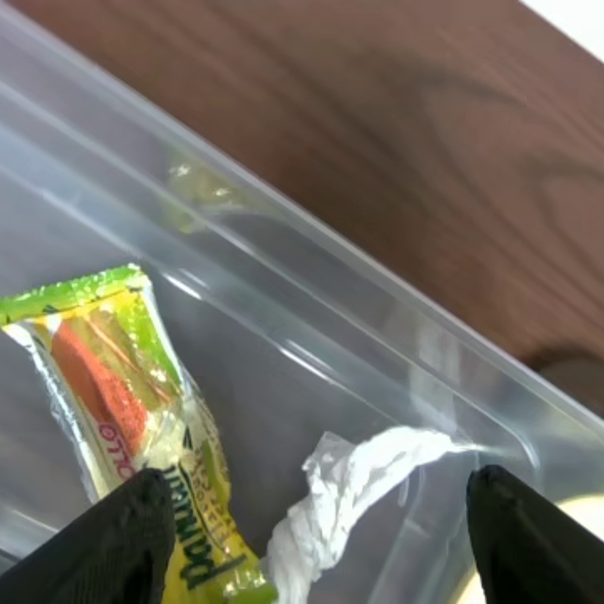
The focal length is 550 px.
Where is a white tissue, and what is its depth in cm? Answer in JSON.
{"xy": [354, 472], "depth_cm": 20.8}
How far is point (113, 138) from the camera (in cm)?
23.2
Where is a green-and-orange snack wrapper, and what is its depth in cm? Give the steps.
Pixel: (131, 413)
Edge pixels: (82, 474), (210, 416)
Apparent size = sqrt((210 - 82)^2 + (474 - 416)^2) = 141 px
Real size ≈ 4.7 cm
Distance from the camera = focal length * real size / apparent size = 550 * 4.7 / 141 = 18.3 cm
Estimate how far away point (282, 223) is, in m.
0.248
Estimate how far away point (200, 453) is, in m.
0.193
